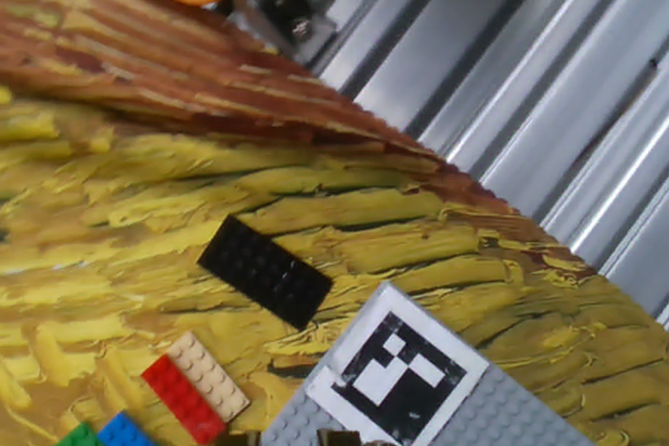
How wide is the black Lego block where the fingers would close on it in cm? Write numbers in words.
Three centimetres

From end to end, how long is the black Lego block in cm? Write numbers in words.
Six centimetres

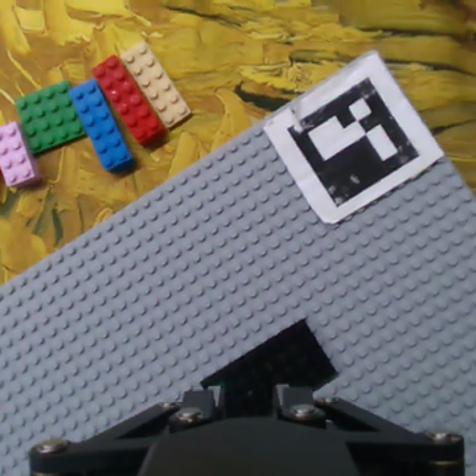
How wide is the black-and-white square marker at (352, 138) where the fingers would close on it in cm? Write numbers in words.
Seven centimetres

